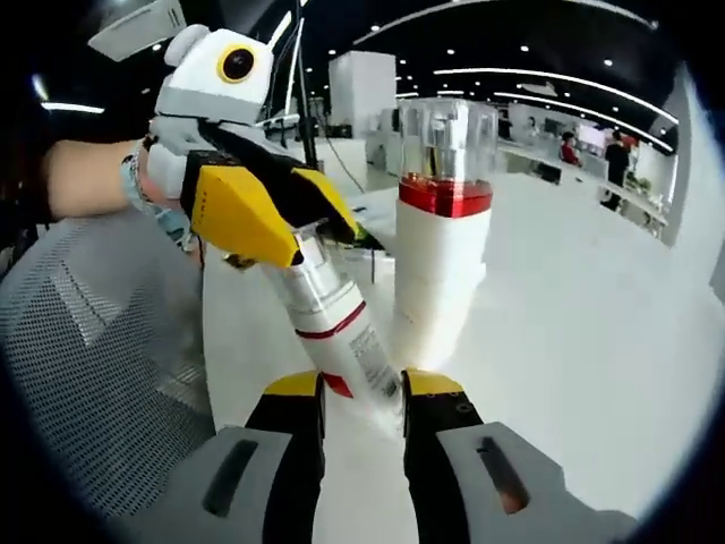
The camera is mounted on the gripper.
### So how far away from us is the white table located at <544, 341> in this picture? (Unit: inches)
Around 6.3 inches

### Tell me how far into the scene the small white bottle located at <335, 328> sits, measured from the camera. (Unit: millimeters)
Around 91 millimeters

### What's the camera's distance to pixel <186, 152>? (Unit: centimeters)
Around 7.1 centimeters

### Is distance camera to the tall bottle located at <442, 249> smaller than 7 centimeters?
Nope

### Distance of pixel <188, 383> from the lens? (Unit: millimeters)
Around 146 millimeters

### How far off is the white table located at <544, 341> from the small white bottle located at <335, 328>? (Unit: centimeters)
Around 19.0 centimeters

